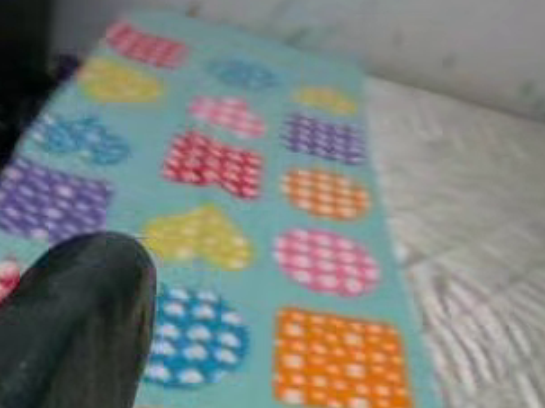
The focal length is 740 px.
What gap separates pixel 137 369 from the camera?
0.10 m

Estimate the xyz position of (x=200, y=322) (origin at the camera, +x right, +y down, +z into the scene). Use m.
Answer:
(-0.068, 0.115, 0.712)

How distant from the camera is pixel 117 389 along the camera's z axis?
89 millimetres

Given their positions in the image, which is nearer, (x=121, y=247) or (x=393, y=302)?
(x=121, y=247)

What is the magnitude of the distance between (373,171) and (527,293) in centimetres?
30.4

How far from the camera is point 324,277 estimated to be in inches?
32.56

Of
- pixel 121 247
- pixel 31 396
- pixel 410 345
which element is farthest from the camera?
pixel 410 345

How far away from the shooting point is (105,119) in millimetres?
1004

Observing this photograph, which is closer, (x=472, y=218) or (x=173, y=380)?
(x=173, y=380)

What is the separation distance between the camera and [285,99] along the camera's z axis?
1233mm

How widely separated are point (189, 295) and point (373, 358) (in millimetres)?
196

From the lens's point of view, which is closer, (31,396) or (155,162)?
(31,396)

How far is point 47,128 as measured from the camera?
3.097 ft

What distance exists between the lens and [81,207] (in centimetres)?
82.8

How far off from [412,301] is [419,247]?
12.8cm

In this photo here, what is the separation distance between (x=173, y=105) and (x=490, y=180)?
523mm

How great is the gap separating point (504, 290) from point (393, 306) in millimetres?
180

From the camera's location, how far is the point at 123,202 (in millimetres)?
856

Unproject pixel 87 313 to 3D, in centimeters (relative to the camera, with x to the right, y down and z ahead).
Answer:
(-1.9, 1.2, 7.9)

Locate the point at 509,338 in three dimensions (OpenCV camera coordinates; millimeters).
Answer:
(273, 155, 809)

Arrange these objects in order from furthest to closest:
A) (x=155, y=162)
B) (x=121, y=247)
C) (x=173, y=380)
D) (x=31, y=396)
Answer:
(x=155, y=162), (x=173, y=380), (x=121, y=247), (x=31, y=396)

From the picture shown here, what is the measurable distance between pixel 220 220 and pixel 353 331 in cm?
22.1

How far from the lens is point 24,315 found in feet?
0.25
